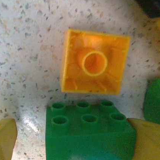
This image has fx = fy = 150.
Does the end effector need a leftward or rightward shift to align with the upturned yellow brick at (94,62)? right
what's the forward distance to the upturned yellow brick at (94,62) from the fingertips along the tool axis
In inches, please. 0.3 in
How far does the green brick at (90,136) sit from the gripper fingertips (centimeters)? 2.1 cm
